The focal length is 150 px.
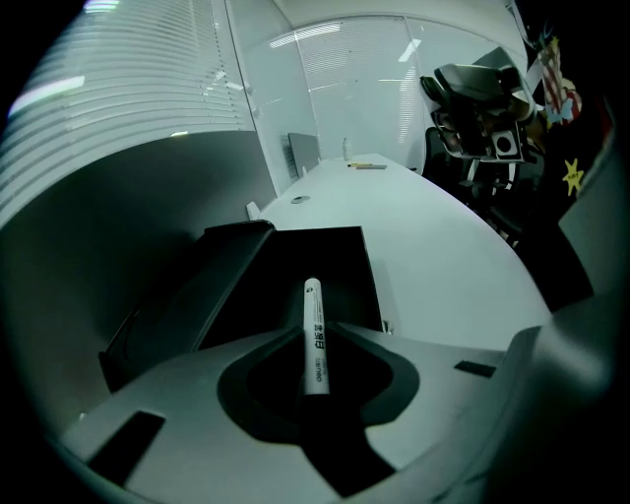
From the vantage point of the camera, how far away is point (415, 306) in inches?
5.43

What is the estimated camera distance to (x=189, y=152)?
19.2 cm

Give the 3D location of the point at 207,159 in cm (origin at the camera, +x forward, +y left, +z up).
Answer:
(23.4, 21.2, 17.8)

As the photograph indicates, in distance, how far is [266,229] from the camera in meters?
0.190

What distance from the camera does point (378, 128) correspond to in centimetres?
119.0

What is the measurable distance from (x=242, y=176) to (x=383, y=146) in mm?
1583

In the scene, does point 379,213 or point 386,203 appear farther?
point 386,203

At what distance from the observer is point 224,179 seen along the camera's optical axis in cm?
28.7

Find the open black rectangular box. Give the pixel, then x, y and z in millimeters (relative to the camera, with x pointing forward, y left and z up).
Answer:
[231,271], at (135, 80, -22)

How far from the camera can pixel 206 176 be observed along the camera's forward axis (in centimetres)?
23.7

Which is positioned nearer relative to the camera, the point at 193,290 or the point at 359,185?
the point at 193,290

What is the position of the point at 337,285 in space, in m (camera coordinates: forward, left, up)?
(0.186, -0.031, -0.048)

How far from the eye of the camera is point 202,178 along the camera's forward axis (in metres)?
0.229

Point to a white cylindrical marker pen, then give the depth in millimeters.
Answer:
(312, 306), 117 millimeters

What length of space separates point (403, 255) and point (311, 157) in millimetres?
1050

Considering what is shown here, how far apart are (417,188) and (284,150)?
61.3cm

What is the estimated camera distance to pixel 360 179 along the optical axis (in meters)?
0.565

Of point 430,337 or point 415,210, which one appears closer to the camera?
point 430,337

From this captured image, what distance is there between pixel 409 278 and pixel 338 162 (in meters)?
1.167
